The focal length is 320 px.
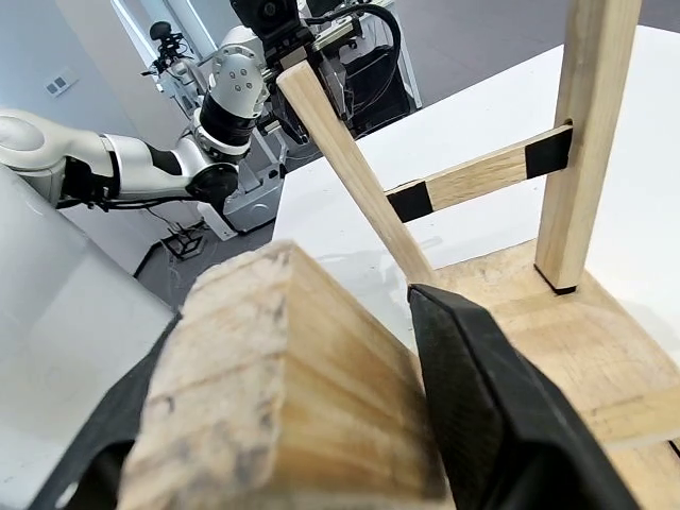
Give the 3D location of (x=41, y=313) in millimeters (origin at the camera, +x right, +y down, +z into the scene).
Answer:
(-216, 28, 237)

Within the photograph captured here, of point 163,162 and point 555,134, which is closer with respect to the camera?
point 555,134

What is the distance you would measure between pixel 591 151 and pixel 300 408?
22.0 centimetres

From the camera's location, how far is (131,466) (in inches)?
2.17

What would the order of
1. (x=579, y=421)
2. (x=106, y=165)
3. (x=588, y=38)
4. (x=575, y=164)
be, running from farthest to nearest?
(x=106, y=165) > (x=575, y=164) > (x=588, y=38) > (x=579, y=421)

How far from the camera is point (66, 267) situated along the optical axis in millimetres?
259

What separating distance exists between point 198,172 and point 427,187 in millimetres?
317

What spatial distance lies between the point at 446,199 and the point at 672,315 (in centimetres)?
18.9

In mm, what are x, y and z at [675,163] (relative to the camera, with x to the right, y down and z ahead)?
(337, -112, 315)

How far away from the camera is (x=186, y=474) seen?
0.050 meters

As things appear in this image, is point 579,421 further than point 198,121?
No

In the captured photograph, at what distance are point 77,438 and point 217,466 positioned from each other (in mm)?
32

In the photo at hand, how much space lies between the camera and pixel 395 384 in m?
0.077

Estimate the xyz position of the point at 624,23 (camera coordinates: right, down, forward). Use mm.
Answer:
(127, -111, 138)

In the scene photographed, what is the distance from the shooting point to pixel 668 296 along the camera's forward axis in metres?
0.239

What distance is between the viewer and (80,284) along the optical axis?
265 mm

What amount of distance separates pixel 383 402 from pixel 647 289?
29.4 cm

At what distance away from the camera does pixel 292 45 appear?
299mm

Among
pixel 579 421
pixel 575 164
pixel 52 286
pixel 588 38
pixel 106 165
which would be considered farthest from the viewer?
pixel 106 165

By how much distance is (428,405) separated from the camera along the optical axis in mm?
83

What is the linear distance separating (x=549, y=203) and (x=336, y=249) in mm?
292

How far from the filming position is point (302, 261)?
0.220 ft

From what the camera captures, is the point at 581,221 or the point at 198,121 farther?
the point at 198,121
